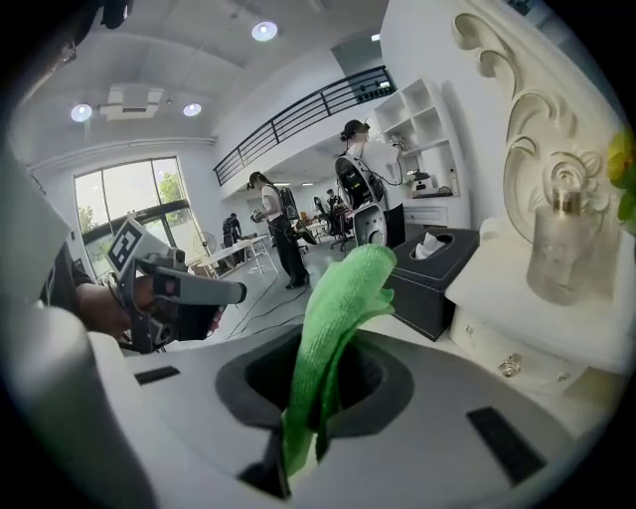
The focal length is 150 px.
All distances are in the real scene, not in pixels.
Q: Pixel (344, 285) from pixel (310, 376), distance? A rough figure will do.
A: 6 centimeters
Q: Find the distance between pixel (268, 265) and pixel (350, 258). A rough figure will do.
A: 349 centimeters
Q: Report the depth value at pixel (350, 258). A rough figure will do.
A: 8 centimeters
Q: How far do you reckon pixel (373, 150) is from pixel (250, 282)? A rough figure will do.
A: 282 centimeters
Q: Report the depth value at pixel (310, 376). A rough figure will do.
A: 7 centimeters
Q: Where along the depth axis is pixel (373, 150), counting from the camera? A rough figure will do.
A: 107 centimeters
Q: Tell me how far into the scene pixel (393, 288) sits, measured from the camera. A rough figure will do.
A: 20 centimeters
